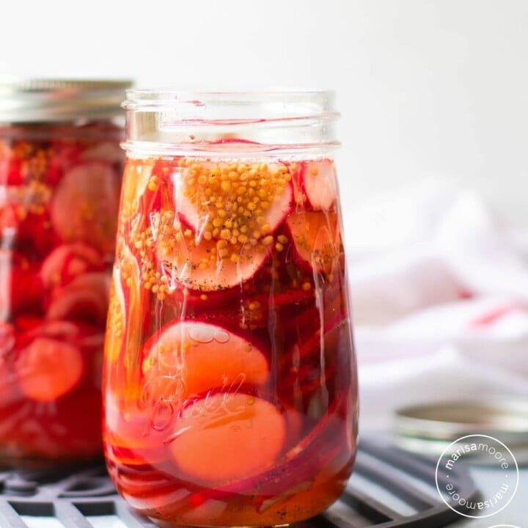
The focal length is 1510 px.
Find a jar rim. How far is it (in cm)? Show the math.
Position in the image: (229, 119)
Endpoints: (127, 119), (338, 116)
Apparent size = √((338 − 127)² + (119 − 116)²) = 211 px
Real size ≈ 7.0 cm
Distance = focal length × real size ÷ apparent size = 1510 × 7.0 ÷ 211 = 50.1 cm
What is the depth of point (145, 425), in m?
0.502
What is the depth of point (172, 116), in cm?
50.3
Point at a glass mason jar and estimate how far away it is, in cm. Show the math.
Position in the image: (229, 313)
Endpoints: (229, 93), (229, 524)
Apparent size = 524 − 93 = 431 px
Real size ≈ 14.2 cm
Distance = focal length × real size ÷ apparent size = 1510 × 14.2 ÷ 431 = 49.7 cm
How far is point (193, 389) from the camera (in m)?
0.492
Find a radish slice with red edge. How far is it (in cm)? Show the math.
Position in the image: (201, 361)
Endpoints: (142, 365), (265, 359)
Apparent size = √((265 − 142)² + (365 − 359)²) = 123 px
Real size ≈ 4.0 cm
Distance = focal length × real size ÷ apparent size = 1510 × 4.0 ÷ 123 = 49.1 cm
